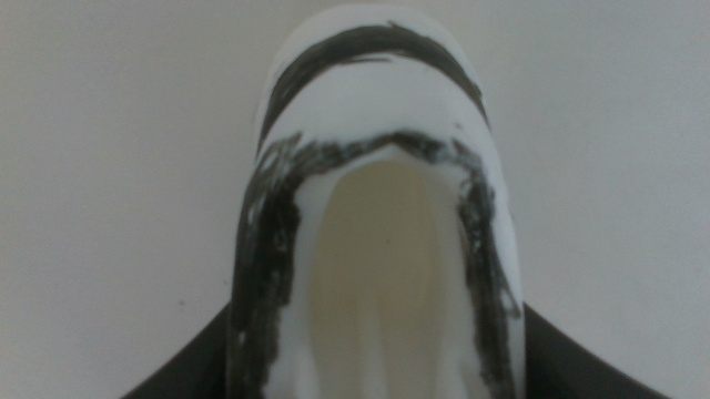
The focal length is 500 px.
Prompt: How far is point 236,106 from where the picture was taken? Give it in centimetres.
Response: 13.4 cm.

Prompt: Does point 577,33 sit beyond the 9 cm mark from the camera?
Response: Yes.

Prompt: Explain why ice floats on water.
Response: Ice is less dense than liquid water because water expands as it freezes.

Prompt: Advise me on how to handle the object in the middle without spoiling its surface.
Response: Hold it gently and avoid rubbing it.

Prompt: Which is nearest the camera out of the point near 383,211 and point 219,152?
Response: The point near 383,211.

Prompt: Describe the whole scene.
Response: A rounded white object with rough, dark markings fills the middle of a blurry view. It has a pale, arch-shaped area on its near side, and dark shapes or shadows sit beside it at the bottom. The background is a plain greyish surface.

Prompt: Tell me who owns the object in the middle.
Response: I can't tell from the photo.

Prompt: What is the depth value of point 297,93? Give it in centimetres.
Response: 8.7 cm.

